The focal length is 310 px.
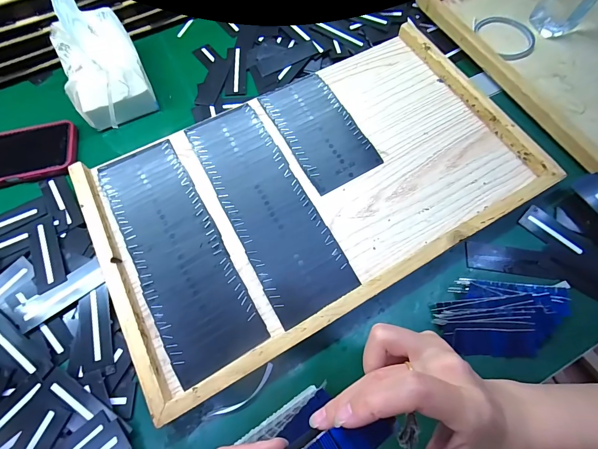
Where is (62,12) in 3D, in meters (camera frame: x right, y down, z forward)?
(-0.265, -0.238, 0.342)

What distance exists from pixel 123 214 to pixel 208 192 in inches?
3.83

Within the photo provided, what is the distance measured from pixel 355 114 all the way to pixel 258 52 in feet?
0.62

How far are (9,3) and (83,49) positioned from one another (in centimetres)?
14.7

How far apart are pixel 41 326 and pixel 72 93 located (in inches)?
10.63

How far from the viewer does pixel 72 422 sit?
269mm

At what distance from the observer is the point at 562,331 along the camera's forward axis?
0.30 meters

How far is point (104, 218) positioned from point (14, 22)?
0.32 metres

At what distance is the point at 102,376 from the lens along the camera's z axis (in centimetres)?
28.7

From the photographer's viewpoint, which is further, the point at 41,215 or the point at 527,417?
the point at 41,215

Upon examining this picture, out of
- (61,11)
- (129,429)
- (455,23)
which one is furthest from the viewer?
(455,23)

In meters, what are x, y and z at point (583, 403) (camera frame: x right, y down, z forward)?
(0.193, 0.121, 0.207)

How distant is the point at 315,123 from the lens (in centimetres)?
39.1

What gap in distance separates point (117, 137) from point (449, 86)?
0.47 m

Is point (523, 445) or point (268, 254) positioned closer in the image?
point (523, 445)

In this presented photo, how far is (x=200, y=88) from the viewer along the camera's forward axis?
44.4cm

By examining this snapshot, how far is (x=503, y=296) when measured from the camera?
1.019ft

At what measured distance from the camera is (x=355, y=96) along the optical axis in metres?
0.42

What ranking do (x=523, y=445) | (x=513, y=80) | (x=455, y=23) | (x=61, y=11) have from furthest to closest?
(x=455, y=23) → (x=513, y=80) → (x=61, y=11) → (x=523, y=445)

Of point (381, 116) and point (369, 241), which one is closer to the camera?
point (369, 241)

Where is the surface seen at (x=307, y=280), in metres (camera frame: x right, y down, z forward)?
(0.008, 0.058, 0.318)

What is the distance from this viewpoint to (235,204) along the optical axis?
0.35 m

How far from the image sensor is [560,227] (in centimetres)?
34.5
